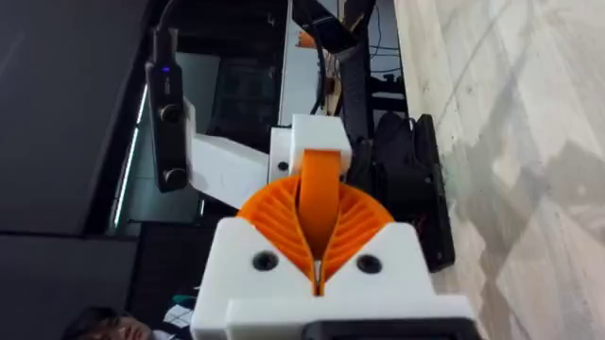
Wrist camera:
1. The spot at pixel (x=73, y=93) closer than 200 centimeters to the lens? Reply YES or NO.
NO
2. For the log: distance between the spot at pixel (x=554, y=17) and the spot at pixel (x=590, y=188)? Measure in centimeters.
roughly 12.9 centimeters
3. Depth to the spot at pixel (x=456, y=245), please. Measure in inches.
roughly 14.7 inches
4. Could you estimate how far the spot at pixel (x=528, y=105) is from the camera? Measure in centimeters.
roughly 27.4 centimeters
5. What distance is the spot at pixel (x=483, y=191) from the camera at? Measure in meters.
roughly 0.329 meters
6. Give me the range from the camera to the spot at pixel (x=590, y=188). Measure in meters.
roughly 0.215 meters
